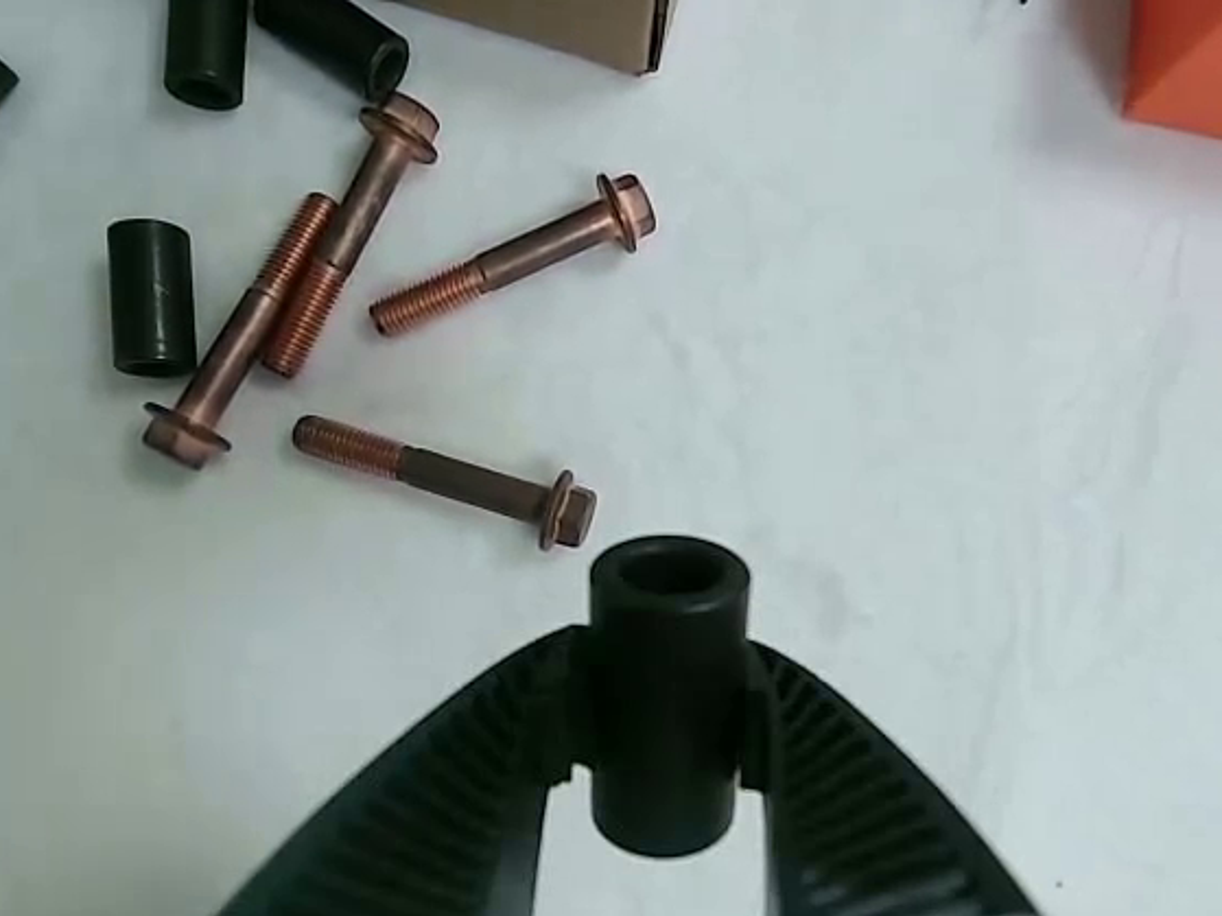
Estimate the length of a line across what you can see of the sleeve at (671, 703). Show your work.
True size ≈ 4.6 cm
Edges: (665, 536), (677, 857)
Size in pixels = √((677 − 665)² + (857 − 536)²) = 321 px
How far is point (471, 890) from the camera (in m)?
0.089
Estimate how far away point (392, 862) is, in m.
0.093
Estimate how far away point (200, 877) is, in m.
0.231
